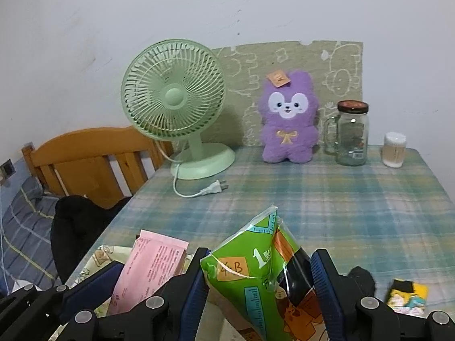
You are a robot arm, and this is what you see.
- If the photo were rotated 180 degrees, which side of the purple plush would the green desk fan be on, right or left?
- Right
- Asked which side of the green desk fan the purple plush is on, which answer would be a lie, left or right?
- Left
